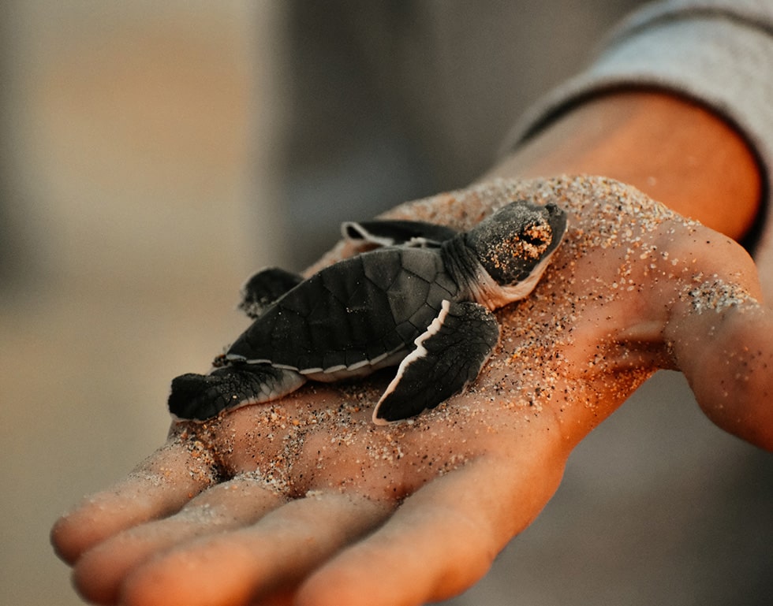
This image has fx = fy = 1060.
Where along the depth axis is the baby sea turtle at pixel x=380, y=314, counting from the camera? 18.9 cm
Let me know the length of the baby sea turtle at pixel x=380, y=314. 7.6 cm
